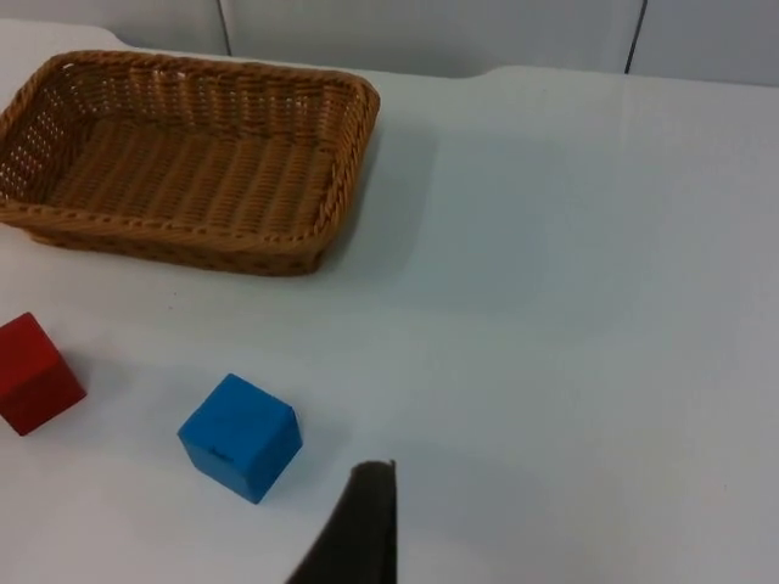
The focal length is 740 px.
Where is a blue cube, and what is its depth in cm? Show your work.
Position in the image: (241, 437)
Opposite edges: (201, 404), (284, 468)
Size in pixels = √((284 - 201)² + (468 - 404)²) = 105 px
Actual size ≈ 6.5 cm
Depth = focal length · actual size / size in pixels = 740 · 6.5 / 105 = 45.8 cm
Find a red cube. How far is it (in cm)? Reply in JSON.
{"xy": [34, 372], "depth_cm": 46.3}
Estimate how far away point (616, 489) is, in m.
0.458
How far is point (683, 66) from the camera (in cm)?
69.1
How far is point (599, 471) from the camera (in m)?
0.465
